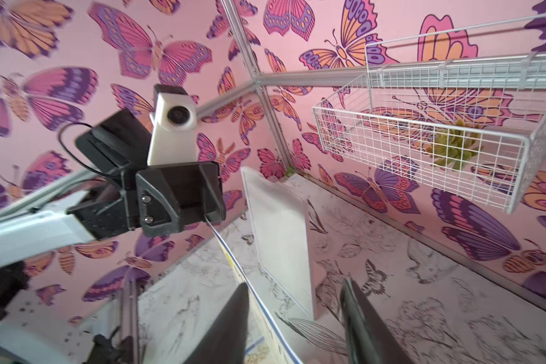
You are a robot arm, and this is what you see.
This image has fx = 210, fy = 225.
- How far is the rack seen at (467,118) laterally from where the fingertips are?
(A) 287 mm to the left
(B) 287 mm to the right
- (B)
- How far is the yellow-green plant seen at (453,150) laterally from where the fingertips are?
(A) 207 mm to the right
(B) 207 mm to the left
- (A)
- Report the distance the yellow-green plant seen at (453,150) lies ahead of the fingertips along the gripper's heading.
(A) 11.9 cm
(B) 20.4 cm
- (B)
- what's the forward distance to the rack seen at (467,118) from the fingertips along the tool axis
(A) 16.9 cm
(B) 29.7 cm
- (B)
